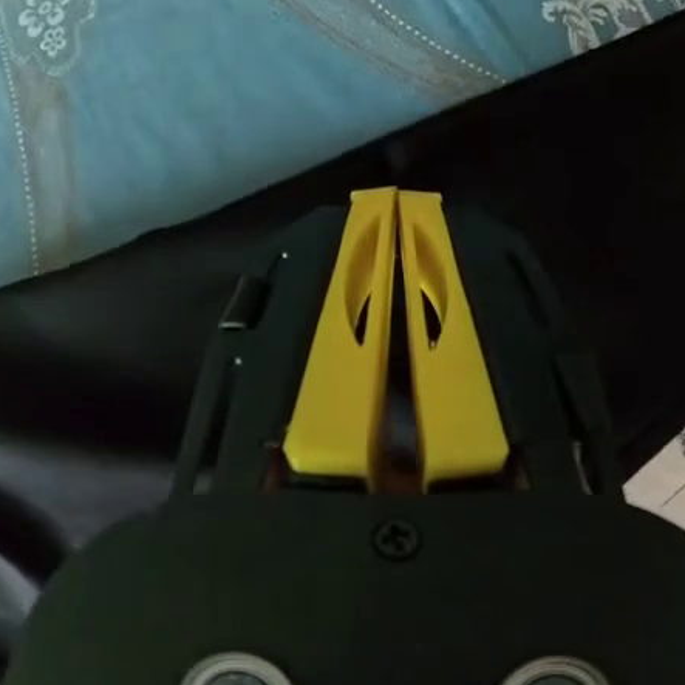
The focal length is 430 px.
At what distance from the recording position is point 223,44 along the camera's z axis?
0.728 feet

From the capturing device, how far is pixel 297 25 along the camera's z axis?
0.220 meters

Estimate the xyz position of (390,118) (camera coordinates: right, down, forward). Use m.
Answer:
(0.027, -0.133, 0.235)

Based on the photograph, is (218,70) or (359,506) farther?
(218,70)

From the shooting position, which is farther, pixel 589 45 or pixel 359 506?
pixel 589 45

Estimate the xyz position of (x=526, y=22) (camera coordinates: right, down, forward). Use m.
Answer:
(0.124, -0.211, 0.220)

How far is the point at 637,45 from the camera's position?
0.663 feet

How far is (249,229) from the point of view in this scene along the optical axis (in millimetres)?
222

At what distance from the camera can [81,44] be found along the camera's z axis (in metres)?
0.219

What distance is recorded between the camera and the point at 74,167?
23.8 cm

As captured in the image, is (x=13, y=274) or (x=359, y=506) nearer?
(x=359, y=506)

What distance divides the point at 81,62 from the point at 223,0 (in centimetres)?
10.8

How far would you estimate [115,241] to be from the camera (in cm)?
25.0

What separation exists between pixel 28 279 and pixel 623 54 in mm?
418

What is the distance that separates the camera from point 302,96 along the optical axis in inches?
9.09

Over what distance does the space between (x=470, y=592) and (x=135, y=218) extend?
0.864 ft

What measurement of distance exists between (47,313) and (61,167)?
3.69 inches

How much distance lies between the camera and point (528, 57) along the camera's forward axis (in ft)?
0.742

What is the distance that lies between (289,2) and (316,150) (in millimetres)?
103

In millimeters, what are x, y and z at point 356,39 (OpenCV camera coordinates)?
(5, -184, 223)

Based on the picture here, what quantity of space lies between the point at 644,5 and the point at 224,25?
32.6 centimetres
